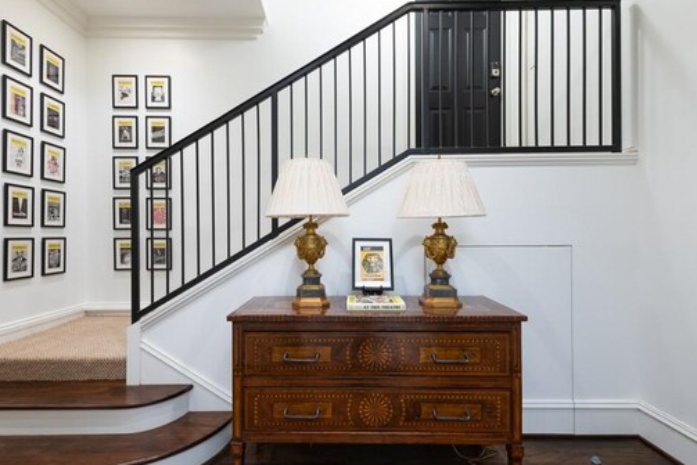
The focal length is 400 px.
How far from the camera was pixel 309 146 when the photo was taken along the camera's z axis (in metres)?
3.50

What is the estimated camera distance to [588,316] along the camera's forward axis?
7.78 ft

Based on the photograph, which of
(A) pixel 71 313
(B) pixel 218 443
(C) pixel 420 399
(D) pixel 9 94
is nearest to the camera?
(C) pixel 420 399

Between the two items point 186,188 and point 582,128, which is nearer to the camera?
point 582,128

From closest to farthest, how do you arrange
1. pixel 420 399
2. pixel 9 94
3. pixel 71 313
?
1. pixel 420 399
2. pixel 9 94
3. pixel 71 313

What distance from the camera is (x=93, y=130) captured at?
11.0ft

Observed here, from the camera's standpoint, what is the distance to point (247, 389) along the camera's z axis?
1707mm

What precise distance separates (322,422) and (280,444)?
0.69 m

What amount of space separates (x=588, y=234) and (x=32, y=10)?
13.2 feet

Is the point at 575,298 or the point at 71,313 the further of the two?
the point at 71,313

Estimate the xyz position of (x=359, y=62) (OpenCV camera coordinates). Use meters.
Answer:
(0.08, -1.47, 3.52)

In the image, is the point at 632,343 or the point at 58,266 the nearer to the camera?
the point at 632,343

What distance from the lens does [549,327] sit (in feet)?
7.76

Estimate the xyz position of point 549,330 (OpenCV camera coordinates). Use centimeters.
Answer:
(116, 57, 237)

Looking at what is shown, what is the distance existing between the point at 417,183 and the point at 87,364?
2.17 metres

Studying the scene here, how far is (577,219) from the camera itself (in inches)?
93.5

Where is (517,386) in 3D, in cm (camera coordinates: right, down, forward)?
(72, 67, 173)

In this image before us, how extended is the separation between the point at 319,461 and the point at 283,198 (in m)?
1.41

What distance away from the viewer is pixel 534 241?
2.36m

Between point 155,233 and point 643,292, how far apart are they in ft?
11.3

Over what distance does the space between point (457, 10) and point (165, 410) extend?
9.36ft

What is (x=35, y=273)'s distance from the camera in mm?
2789

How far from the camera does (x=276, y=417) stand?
67.4 inches
